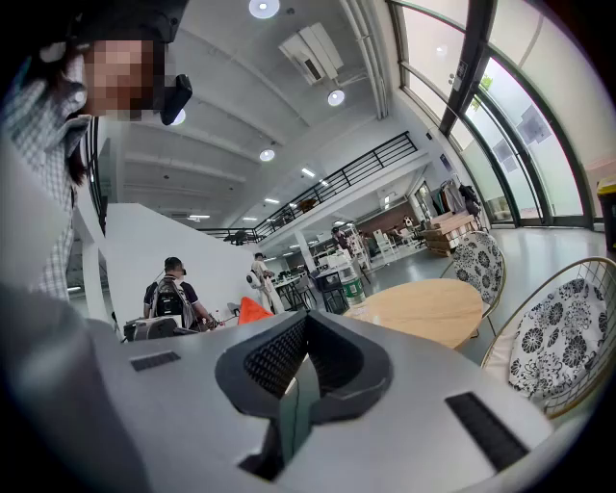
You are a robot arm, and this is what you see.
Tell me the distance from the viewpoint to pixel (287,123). 4198 millimetres
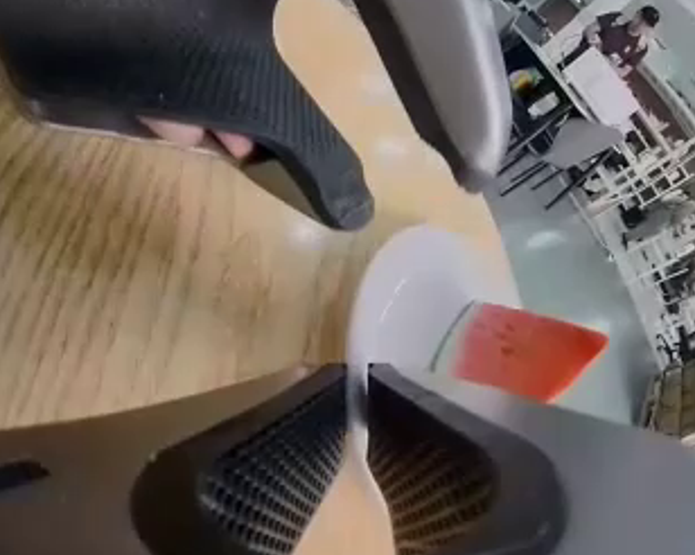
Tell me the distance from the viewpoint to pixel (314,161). 100 millimetres
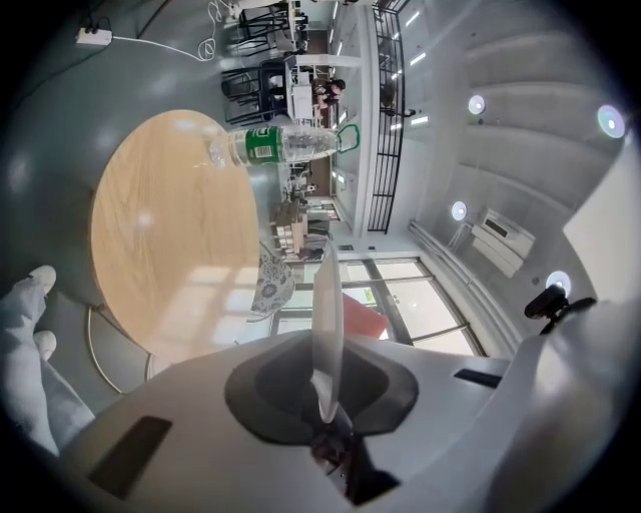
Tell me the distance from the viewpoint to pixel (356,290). 3444 millimetres
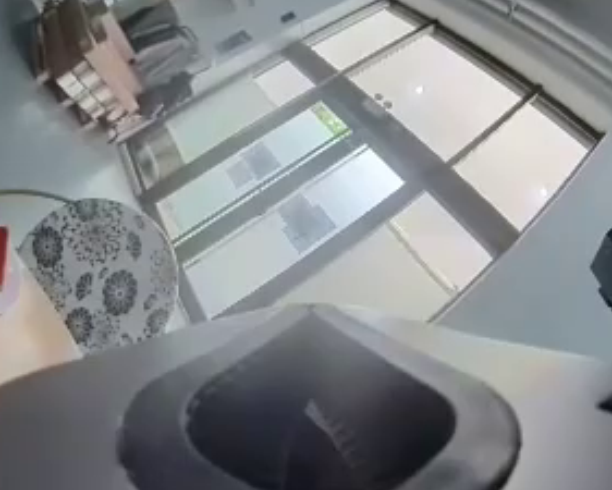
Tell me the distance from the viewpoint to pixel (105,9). 2208 millimetres
